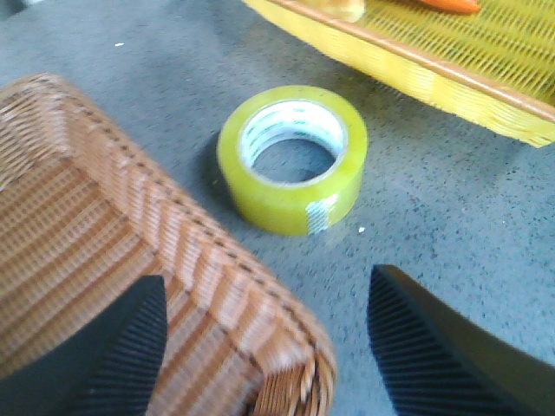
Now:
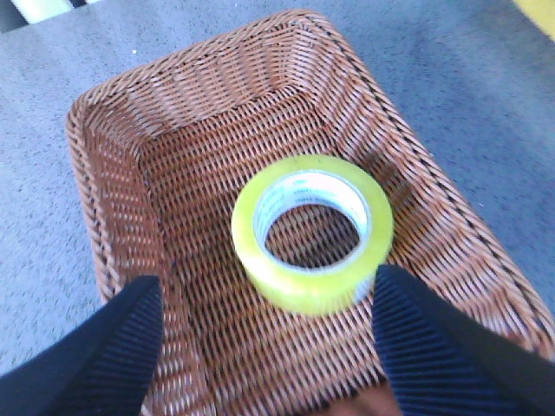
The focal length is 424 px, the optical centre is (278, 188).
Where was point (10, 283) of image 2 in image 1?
out of view
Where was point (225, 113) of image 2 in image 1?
out of view
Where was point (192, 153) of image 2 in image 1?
out of view
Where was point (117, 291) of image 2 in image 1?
out of view
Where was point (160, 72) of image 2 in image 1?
out of view
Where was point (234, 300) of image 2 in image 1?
out of view
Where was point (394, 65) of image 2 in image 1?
[165, 105]
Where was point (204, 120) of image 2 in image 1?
out of view
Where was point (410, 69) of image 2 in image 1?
[182, 104]
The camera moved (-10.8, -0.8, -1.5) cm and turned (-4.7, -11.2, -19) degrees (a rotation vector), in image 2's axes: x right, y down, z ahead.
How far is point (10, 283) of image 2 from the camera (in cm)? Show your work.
Same point in image 1: out of view, so can't triangulate
Depth ≈ 36.4 cm
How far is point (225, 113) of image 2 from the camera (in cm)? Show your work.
Same point in image 1: out of view, so can't triangulate
Depth ≈ 41.0 cm
